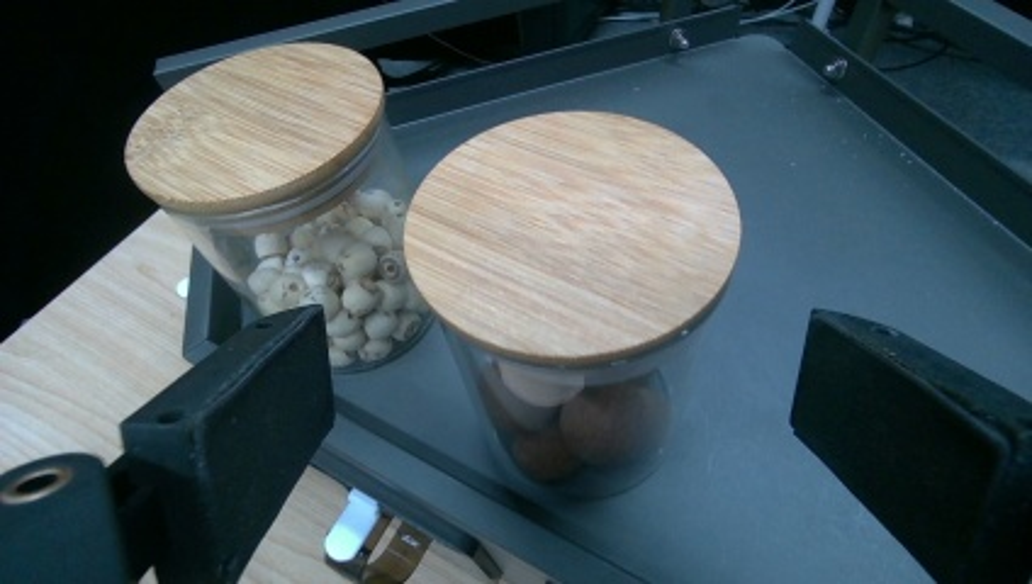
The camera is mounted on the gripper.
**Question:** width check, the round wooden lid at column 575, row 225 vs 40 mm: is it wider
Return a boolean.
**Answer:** True

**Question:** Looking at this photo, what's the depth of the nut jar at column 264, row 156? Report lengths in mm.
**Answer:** 125 mm.

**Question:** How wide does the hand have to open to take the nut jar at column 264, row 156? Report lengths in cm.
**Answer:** 6.3 cm.

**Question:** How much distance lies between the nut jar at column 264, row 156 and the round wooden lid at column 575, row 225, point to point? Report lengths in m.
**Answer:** 0.077 m.

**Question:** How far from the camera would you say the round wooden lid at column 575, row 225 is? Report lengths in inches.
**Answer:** 4.1 in.

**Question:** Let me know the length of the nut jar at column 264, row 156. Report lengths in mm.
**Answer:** 100 mm.

